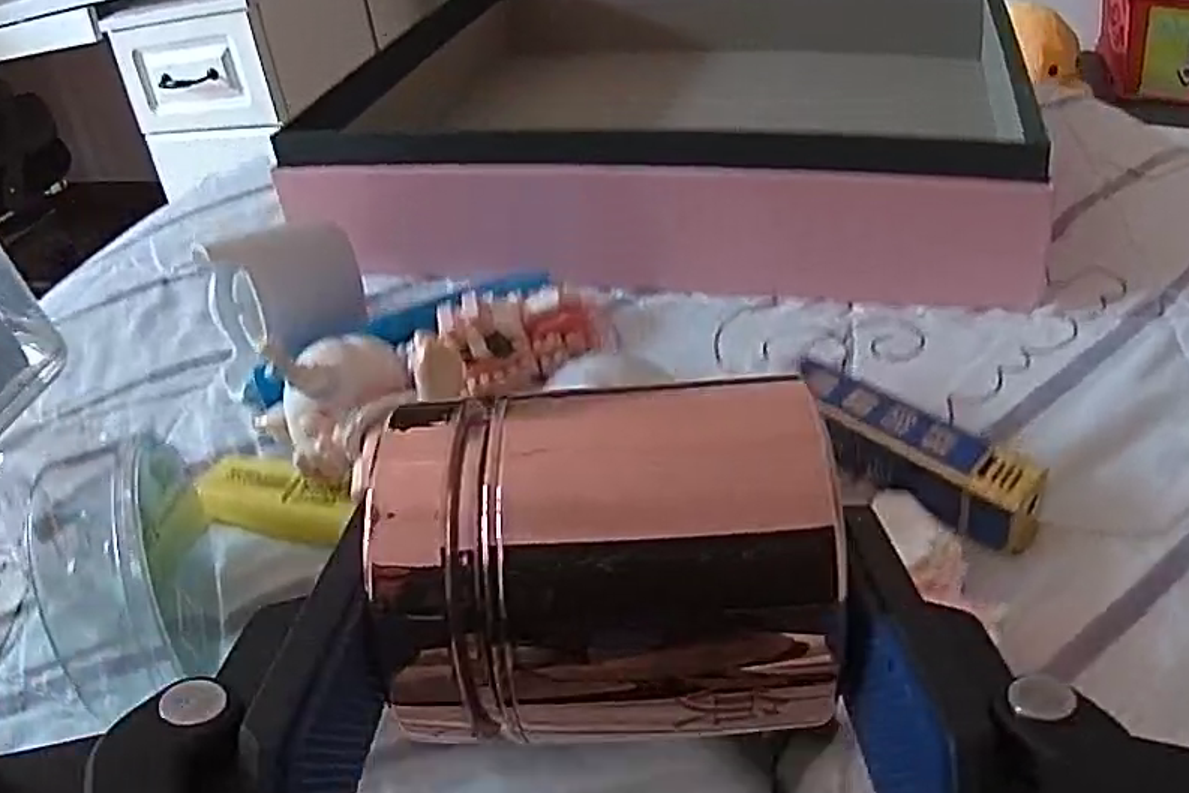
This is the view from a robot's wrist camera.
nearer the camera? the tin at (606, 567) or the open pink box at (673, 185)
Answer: The tin
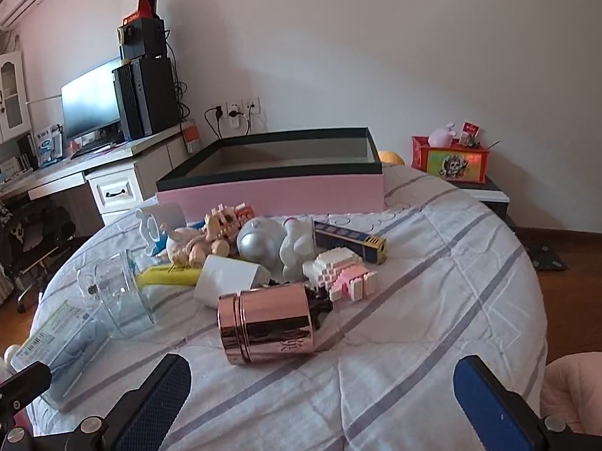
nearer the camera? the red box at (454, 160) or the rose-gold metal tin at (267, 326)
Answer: The rose-gold metal tin
